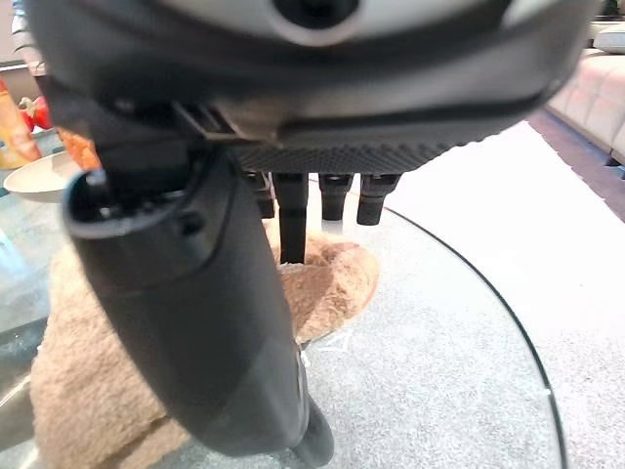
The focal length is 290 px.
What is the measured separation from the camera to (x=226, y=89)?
5.1 cm

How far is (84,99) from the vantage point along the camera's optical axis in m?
0.050

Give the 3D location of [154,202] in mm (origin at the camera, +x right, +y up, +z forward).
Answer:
(-32, 9, 61)

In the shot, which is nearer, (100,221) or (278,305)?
(100,221)

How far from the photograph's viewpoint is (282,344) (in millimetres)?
95

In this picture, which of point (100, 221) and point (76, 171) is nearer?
point (100, 221)

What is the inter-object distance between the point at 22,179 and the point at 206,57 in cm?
50.2

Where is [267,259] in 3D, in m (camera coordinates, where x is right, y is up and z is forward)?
(-0.012, -0.004, 0.083)

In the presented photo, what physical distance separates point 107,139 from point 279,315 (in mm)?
62

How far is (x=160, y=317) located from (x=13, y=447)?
0.149 meters

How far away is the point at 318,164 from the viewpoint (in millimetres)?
78

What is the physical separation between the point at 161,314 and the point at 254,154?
0.141ft

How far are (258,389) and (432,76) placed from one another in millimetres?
91

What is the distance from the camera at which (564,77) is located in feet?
0.162

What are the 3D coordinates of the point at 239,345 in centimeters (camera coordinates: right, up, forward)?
(-1.9, -2.7, 8.0)

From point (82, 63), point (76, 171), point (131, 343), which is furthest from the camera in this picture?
point (76, 171)

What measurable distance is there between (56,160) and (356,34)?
0.569 metres

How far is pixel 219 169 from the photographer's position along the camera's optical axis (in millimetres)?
65

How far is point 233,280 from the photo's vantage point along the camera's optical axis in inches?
2.88

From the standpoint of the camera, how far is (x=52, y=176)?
40.6cm

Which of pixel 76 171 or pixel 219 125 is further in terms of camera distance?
pixel 76 171

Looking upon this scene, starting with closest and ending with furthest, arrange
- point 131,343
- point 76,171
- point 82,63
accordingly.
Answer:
point 82,63, point 131,343, point 76,171

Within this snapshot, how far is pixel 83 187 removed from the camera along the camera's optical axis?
0.061 meters
